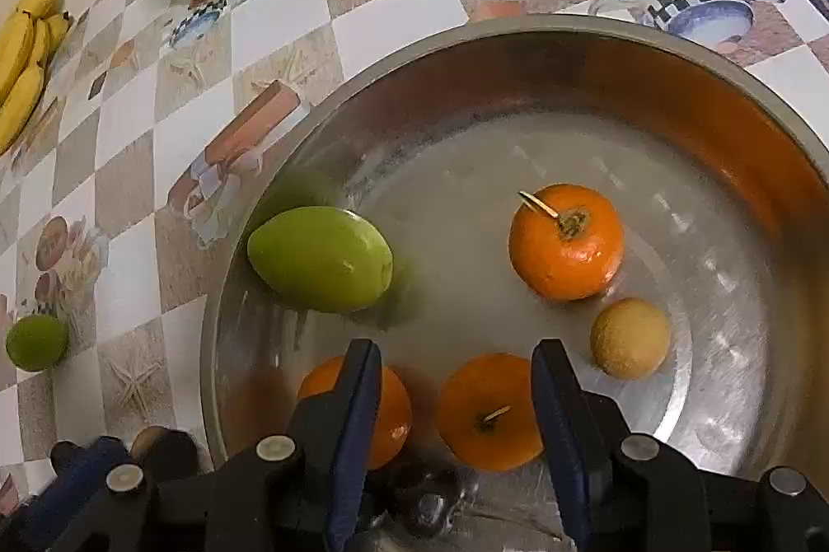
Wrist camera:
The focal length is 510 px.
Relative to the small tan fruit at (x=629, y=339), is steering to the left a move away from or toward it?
Away from.
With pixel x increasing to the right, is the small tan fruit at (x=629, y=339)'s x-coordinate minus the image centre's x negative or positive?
Positive.
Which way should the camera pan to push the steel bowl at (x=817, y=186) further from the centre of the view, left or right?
Left.
